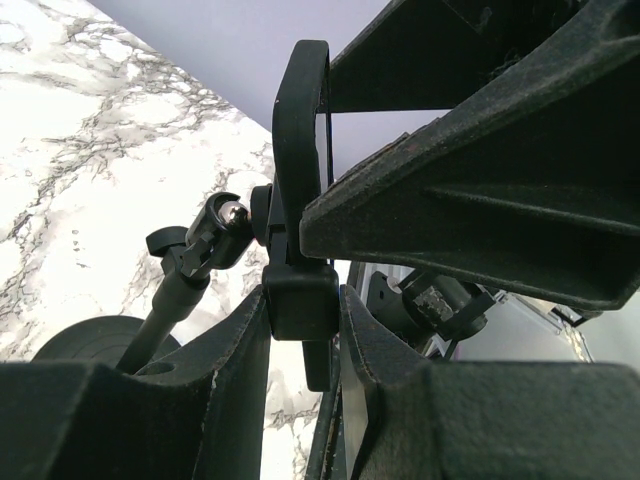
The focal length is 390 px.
What's the depth of the spot at (35, 181) in this frame?
1: 350 mm 2: 554 mm
Answer: 1: 350 mm
which one is more distant the spot at (357, 236) or the spot at (519, 113)
1: the spot at (519, 113) 2: the spot at (357, 236)
Answer: 2: the spot at (357, 236)
What's the z-distance of the spot at (295, 106) from the camera?
1: 54 mm 2: 102 mm
Answer: 2: 102 mm
Camera-to-spot at (282, 306) range?
1: 129 mm 2: 215 mm
Answer: 1: 129 mm
How far is the spot at (610, 223) from me, looking through this camera?
1: 53 mm 2: 120 mm 3: 79 mm
Answer: 3: 79 mm
